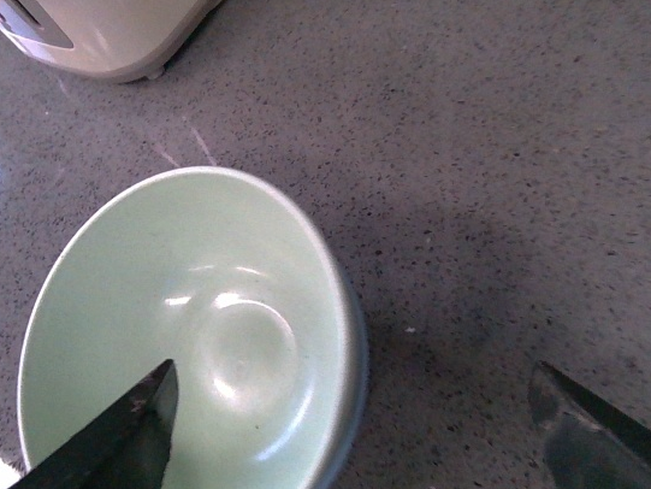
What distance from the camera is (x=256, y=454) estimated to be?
19.0cm

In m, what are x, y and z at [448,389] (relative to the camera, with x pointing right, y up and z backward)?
(0.050, -0.059, -0.194)

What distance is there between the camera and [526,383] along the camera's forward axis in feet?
0.62

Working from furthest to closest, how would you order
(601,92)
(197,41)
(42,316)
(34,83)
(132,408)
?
(34,83) > (197,41) > (601,92) > (42,316) > (132,408)

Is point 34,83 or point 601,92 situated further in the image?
point 34,83

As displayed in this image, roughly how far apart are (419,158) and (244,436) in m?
0.15

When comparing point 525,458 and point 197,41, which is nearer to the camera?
point 525,458

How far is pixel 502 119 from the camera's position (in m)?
0.24

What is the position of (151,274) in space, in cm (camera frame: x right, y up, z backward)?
(-7.4, -1.3, -20.0)

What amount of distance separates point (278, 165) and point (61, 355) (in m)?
0.14

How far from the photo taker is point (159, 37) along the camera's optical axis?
29.0 cm

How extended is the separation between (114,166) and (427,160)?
0.617ft

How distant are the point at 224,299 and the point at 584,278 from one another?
0.15 m

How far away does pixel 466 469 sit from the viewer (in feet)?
0.59

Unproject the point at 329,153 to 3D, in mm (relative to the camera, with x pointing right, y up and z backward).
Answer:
(2, 48, -258)

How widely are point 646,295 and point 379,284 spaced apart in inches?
4.15

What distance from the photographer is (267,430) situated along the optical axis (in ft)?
0.65

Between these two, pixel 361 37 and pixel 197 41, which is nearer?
pixel 361 37

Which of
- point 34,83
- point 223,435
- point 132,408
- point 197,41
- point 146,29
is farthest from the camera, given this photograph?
point 34,83

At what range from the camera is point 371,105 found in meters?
0.26

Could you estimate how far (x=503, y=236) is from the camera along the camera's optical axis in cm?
21.5

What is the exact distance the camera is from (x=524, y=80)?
0.813ft

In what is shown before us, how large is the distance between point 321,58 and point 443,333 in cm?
17.7
